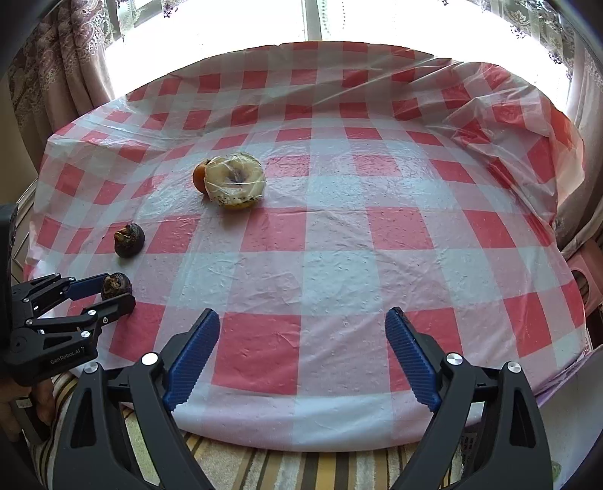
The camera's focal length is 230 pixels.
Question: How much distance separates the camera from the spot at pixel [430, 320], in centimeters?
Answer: Looks like 14.0 centimeters.

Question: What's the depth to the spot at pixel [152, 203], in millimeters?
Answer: Looks like 265 millimeters.

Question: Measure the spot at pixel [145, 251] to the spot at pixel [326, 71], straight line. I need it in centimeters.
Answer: Somewhere around 49.1 centimeters.

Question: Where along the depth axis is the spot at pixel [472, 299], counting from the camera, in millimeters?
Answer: Around 144 millimeters.

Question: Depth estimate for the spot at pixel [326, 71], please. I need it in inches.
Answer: The camera is 15.7 inches from the spot at pixel [326, 71].

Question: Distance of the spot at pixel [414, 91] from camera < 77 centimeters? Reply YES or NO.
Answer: YES

